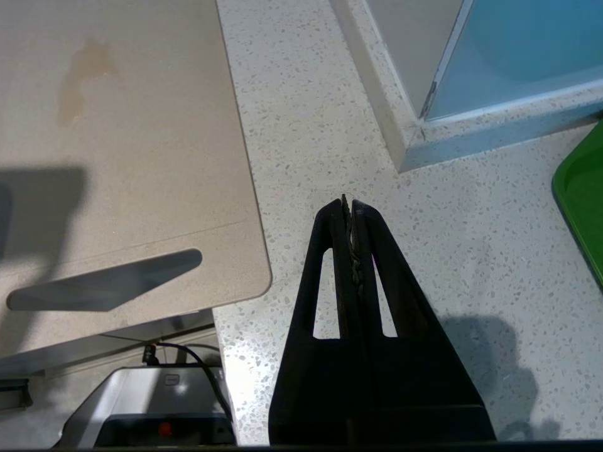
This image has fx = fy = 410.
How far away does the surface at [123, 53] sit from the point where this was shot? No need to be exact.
39 centimetres, roughly.

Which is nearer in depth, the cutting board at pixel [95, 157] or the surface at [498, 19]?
That's the surface at [498, 19].

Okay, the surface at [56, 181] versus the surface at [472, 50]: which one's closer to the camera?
The nearer one is the surface at [472, 50].

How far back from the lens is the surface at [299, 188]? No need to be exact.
33 centimetres, roughly.

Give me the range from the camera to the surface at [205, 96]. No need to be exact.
The surface at [205, 96] sits about 37 centimetres away.

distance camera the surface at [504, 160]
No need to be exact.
That's 33 centimetres.

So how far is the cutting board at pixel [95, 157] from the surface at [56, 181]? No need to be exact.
Approximately 4 centimetres.

